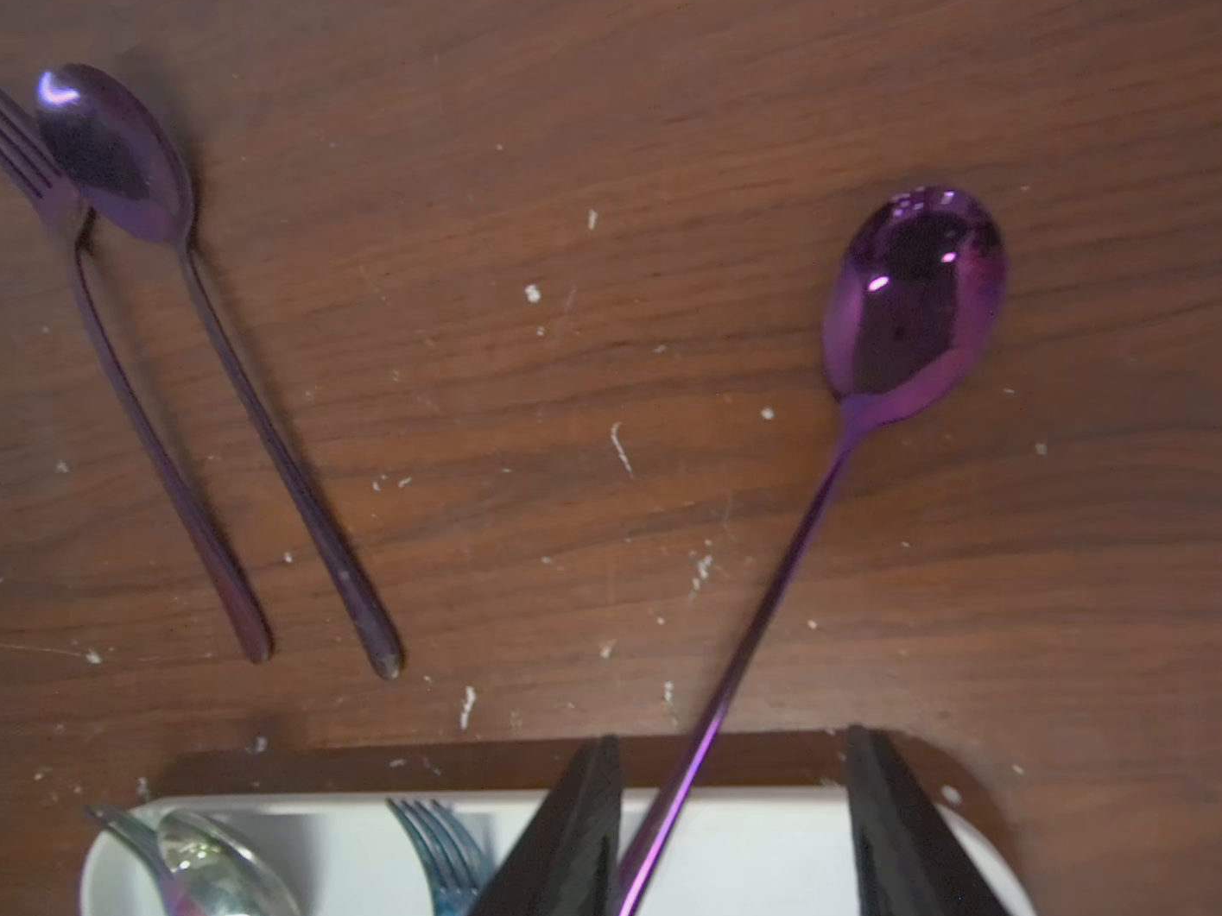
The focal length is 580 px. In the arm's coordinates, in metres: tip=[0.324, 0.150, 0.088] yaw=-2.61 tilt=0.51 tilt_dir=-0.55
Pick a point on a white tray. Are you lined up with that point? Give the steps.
White tray: at (754, 879)
Spot straight below the gripper: (764, 631)
Gap right in the image ≈ -0.002 m
Gap up in the image ≈ -0.067 m
Image right, in the arm's axes = (cos(yaw), sin(yaw)) = (cos(-2.61), sin(-2.61)) = (-0.862, -0.507)
Image up, in the arm's axes = (-sin(yaw), cos(yaw)) = (0.507, -0.862)
Move = gap right · image right + gap up · image up = -0.002 · (-0.862, -0.507) + (-0.067) · (0.507, -0.862) = (-0.032, 0.059) m
Target = tip + move = (0.324, 0.150) + (-0.032, 0.059) = (0.292, 0.209) m
Length of the move = √((-0.032)² + 0.059²) = 0.067 m
Lined up (within 0.02 m)? 0.067 ≥ 0.02, so no
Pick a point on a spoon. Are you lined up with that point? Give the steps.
Spoon: at (915, 296)
Spot straight below the gripper: (764, 631)
Gap right in the image ≈ 0.037 m
Gap up in the image ≈ 0.081 m
Image right, in the arm's axes = (cos(yaw), sin(yaw)) = (cos(-2.61), sin(-2.61)) = (-0.862, -0.507)
Image up, in the arm's axes = (-sin(yaw), cos(yaw)) = (0.507, -0.862)
Move = gap right · image right + gap up · image up = 0.037 · (-0.862, -0.507) + 0.081 · (0.507, -0.862) = (0.009, -0.089) m
Target = tip + move = (0.324, 0.150) + (0.009, -0.089) = (0.333, 0.061) m
Length of the move = √(0.009² + (-0.089)²) = 0.089 m
Lined up (within 0.02 m)? 0.089 ≥ 0.02, so no
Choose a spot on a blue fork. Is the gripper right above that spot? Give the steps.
Blue fork: at (455, 861)
Spot straight below the gripper: (764, 631)
Gap right in the image ≈ -0.093 m
Gap up in the image ≈ -0.071 m
Image right, in the arm's axes = (cos(yaw), sin(yaw)) = (cos(-2.61), sin(-2.61)) = (-0.862, -0.507)
Image up, in the arm's axes = (-sin(yaw), cos(yaw)) = (0.507, -0.862)
Move = gap right · image right + gap up · image up = -0.093 · (-0.862, -0.507) + (-0.071) · (0.507, -0.862) = (0.044, 0.108) m
Target = tip + move = (0.324, 0.150) + (0.044, 0.108) = (0.368, 0.258) m
Length of the move = √(0.044² + 0.108²) = 0.117 m
Lined up (within 0.02 m)? 0.117 ≥ 0.02, so no
